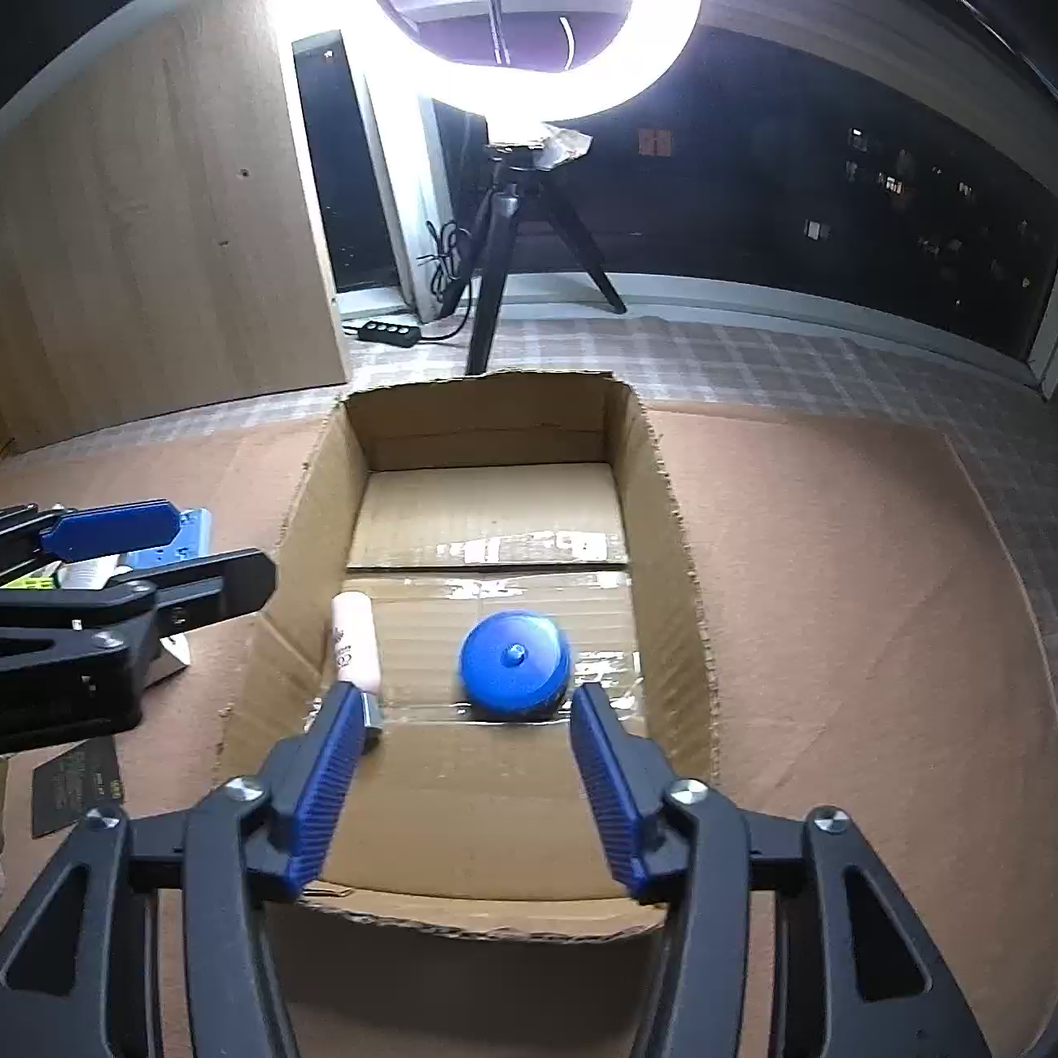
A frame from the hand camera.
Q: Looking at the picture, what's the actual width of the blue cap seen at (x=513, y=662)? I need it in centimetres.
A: Somewhere near 4.9 cm.
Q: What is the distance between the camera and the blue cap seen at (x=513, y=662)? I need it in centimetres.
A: Approximately 21.3 cm.
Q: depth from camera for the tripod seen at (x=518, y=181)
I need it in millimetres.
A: Looks like 316 mm.
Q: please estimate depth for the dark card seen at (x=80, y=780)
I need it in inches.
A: Looks like 8.3 in.
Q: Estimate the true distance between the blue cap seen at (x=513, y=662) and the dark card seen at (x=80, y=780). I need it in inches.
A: Looks like 10.7 in.
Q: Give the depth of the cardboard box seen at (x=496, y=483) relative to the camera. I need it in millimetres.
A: Approximately 300 mm.
